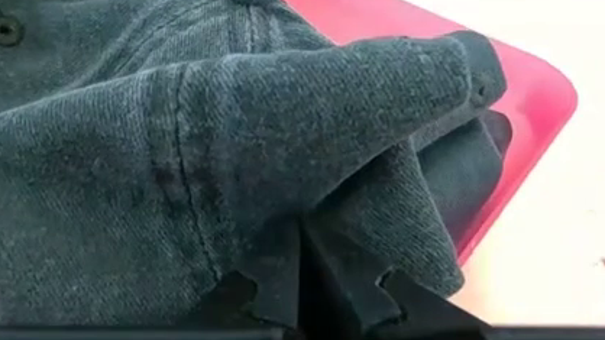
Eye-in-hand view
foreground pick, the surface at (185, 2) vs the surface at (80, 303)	surface at (80, 303)
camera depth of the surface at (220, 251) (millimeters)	95
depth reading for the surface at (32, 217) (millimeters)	90
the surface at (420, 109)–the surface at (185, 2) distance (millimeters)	84
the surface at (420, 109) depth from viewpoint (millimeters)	92
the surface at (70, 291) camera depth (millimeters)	91
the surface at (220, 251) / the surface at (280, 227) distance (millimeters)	13
